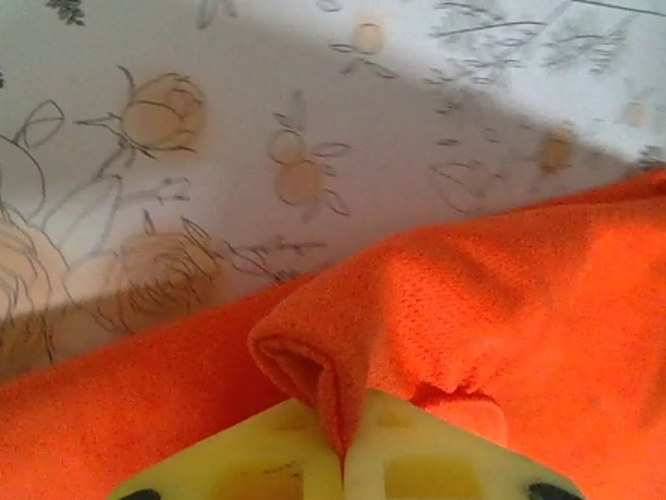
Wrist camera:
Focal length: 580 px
nearest to cam (the surface at (256,141)|the surface at (626,144)): the surface at (256,141)
camera-to-inside-out t-shirt located at (553,298) distance: 15.9 cm
the surface at (255,35) distance from viewpoint: 13.5 cm
the surface at (62,418) distance to camera: 11.9 cm
